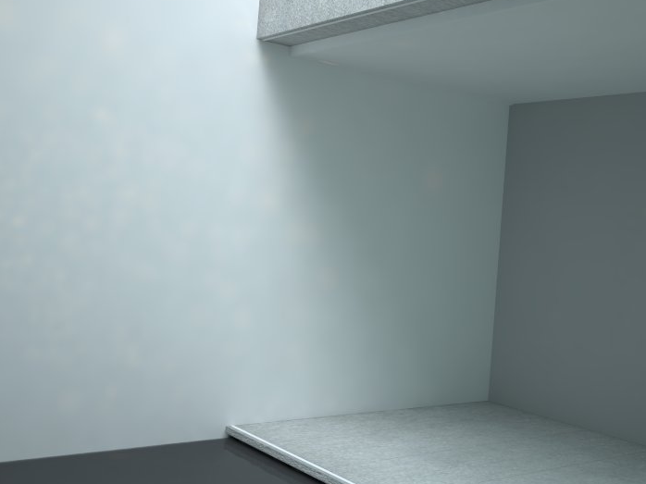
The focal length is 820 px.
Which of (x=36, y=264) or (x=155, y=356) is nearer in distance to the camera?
(x=36, y=264)

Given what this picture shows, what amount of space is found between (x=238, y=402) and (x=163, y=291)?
0.75 meters

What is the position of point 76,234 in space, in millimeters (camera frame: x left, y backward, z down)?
(1139, -3815, -35)

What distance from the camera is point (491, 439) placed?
14.7 feet

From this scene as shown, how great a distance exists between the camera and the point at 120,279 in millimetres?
3957

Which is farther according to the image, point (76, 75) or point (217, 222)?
point (217, 222)

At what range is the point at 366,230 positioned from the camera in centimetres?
483

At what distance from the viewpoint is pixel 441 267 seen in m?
5.21

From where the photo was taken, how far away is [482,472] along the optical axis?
3851 millimetres

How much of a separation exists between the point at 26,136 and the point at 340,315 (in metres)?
2.00

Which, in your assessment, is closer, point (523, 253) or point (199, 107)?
point (199, 107)

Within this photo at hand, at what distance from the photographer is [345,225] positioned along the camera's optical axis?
186 inches

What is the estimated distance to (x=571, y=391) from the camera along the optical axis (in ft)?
16.4

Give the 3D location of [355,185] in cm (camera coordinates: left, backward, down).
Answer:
(-19, -476, -33)

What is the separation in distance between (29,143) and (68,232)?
0.44m

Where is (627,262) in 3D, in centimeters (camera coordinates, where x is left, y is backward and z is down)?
(-177, -472, 12)

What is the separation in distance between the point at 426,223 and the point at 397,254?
0.97ft

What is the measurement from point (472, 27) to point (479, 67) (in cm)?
85

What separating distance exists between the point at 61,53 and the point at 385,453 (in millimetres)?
2433

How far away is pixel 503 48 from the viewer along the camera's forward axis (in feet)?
12.8

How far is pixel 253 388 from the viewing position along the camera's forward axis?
175 inches

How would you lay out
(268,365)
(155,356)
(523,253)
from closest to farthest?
(155,356), (268,365), (523,253)

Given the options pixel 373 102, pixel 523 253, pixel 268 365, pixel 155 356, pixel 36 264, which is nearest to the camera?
pixel 36 264
